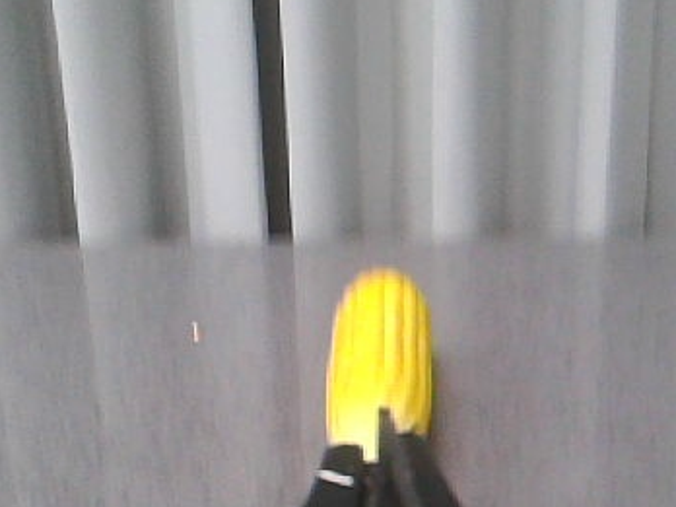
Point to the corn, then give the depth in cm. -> x=383, y=358, 40.8cm
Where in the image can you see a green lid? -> I'd need a view that shows the green lid, and this one doesn't.
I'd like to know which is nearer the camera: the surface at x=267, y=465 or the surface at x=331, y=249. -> The surface at x=267, y=465, by the look of it.
